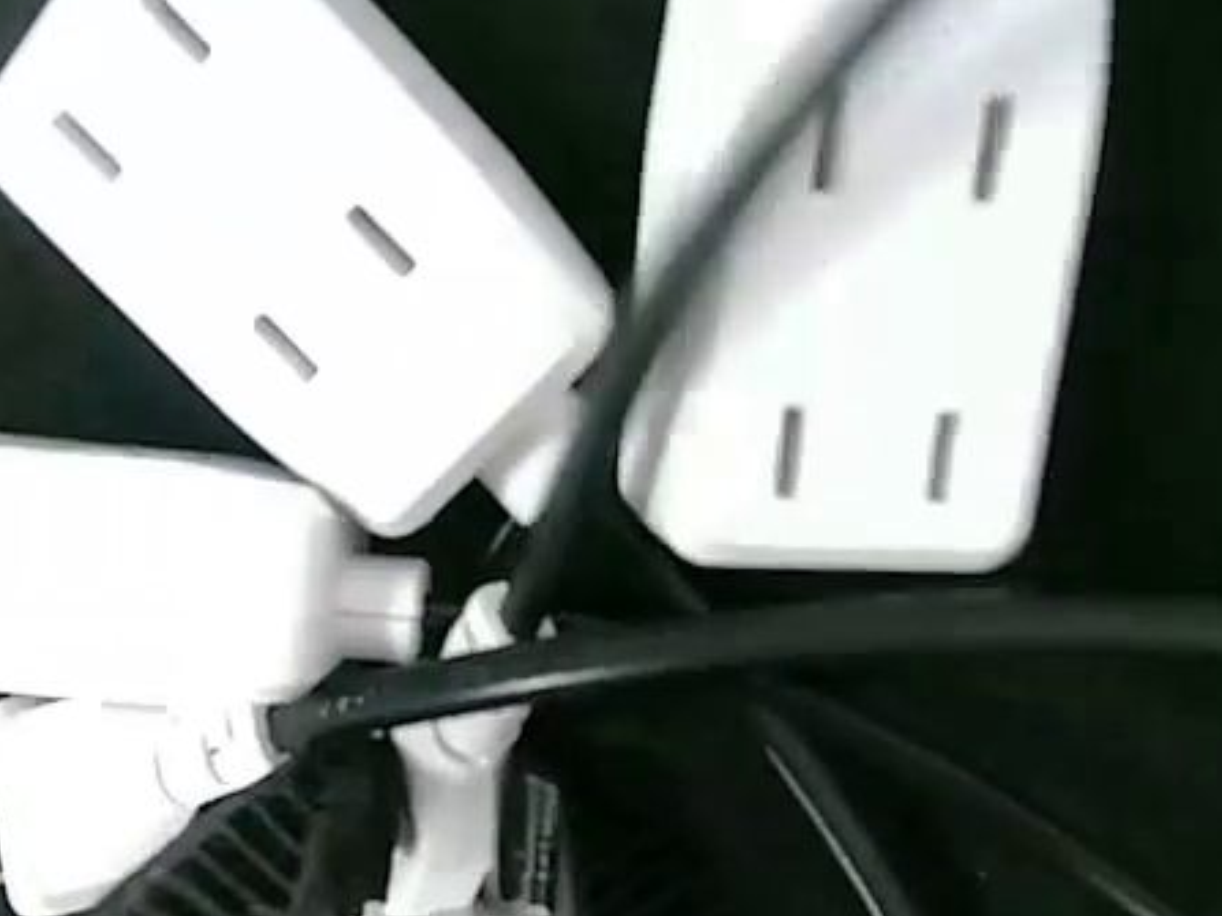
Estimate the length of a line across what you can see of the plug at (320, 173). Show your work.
Physical span ≈ 3.1 cm
Opposite edges: (153, 341), (427, 67)
Span in the image = √((427 − 153)² + (341 − 67)²) = 387 px
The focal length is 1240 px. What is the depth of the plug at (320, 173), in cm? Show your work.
Distance = focal length × physical span ÷ span in the image = 1240 × 3.1 ÷ 387 = 9.9 cm
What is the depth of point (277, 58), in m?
0.092
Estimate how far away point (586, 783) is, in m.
0.120
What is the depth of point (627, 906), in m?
0.103
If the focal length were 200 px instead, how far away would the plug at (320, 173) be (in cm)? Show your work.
Distance = focal length × physical span ÷ span in the image = 200 × 3.1 ÷ 387 = 1.6 cm
